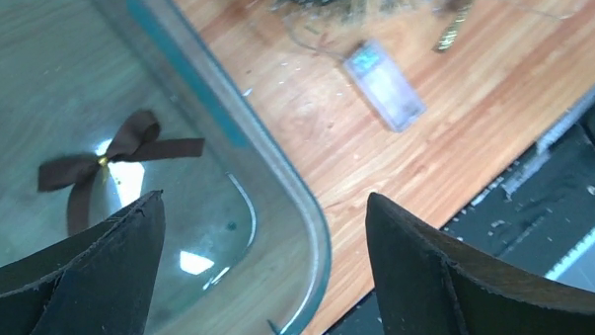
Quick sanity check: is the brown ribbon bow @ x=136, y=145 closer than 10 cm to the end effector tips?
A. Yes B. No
B. No
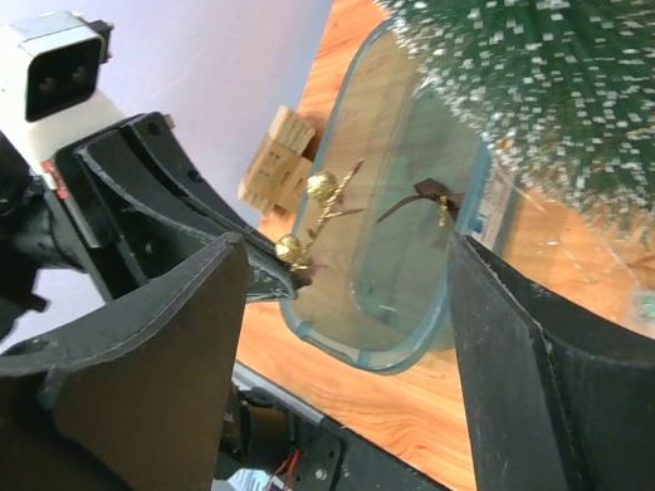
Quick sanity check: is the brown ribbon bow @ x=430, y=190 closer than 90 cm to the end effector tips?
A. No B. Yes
B. Yes
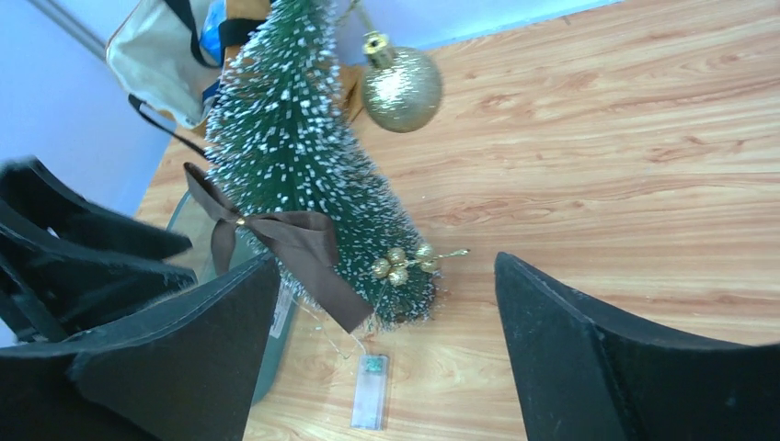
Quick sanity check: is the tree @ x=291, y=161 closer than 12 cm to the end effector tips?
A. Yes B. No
A. Yes
